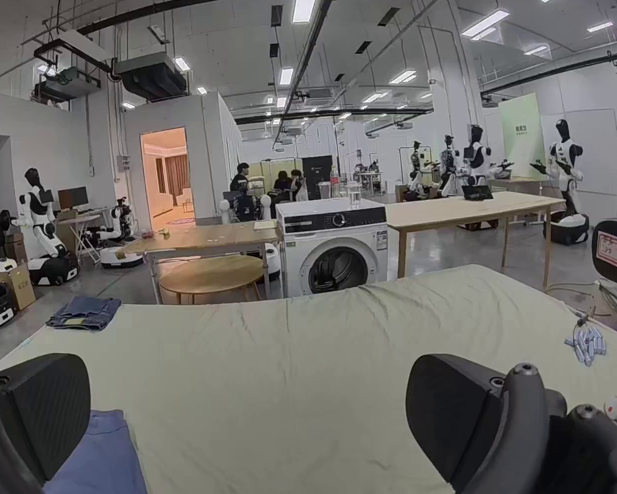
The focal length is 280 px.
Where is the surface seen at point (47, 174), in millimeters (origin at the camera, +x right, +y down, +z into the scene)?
(-4687, -1251, 3482)

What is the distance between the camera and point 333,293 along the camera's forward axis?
119.4cm

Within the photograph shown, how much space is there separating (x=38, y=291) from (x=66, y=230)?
152.8cm

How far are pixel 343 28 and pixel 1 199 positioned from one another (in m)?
9.243

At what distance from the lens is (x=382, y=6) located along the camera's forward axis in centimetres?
546.5

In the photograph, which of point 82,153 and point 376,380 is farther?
point 82,153

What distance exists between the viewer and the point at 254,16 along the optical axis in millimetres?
5337

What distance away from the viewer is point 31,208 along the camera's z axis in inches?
89.35

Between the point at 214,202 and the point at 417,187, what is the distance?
4.725 metres

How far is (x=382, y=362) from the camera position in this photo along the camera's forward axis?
72.0 centimetres

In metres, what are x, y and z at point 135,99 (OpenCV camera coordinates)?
(-4.019, -3.559, 5.241)

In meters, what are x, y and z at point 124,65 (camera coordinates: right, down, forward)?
(-3.271, -3.377, 3.705)

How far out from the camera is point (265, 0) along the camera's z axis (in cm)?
474.4

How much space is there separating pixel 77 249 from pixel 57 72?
133.50 inches

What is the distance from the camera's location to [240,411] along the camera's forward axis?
0.558m

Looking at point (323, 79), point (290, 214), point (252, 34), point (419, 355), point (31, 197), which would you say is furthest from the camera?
point (323, 79)

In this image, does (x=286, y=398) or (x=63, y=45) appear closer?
(x=286, y=398)

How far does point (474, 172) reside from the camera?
401.1 cm

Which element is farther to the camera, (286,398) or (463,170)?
(463,170)

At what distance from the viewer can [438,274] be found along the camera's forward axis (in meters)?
1.241

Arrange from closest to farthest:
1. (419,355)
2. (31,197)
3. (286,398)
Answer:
1. (286,398)
2. (419,355)
3. (31,197)

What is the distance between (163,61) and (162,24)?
217.8 centimetres

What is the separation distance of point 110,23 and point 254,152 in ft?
17.320
